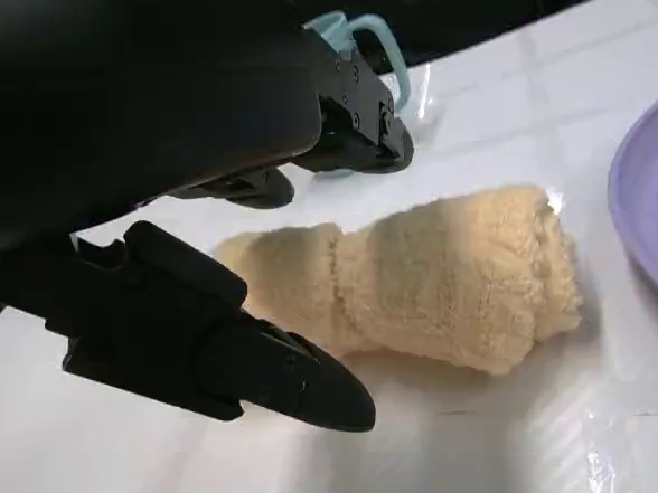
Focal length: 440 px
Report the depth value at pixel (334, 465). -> around 174 millimetres
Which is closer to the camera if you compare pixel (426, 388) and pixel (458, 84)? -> pixel (426, 388)
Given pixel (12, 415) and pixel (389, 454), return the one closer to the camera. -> pixel (389, 454)
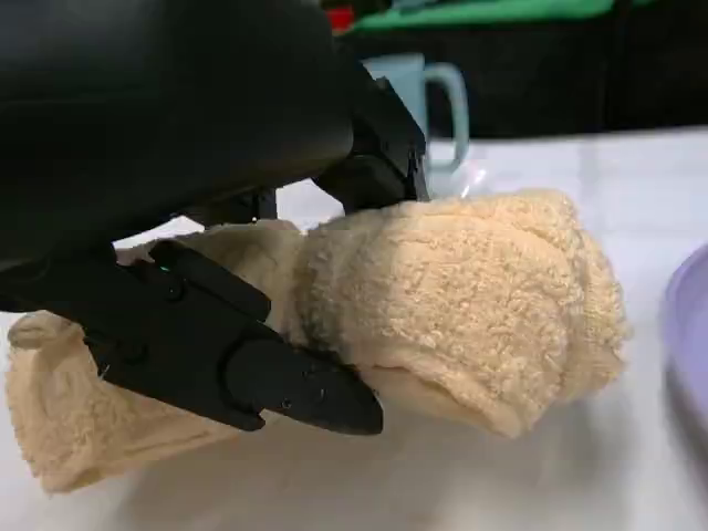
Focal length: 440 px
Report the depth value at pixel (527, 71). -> around 700 millimetres
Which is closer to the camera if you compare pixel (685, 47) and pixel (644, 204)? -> pixel (644, 204)
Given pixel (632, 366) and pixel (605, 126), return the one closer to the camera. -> pixel (632, 366)
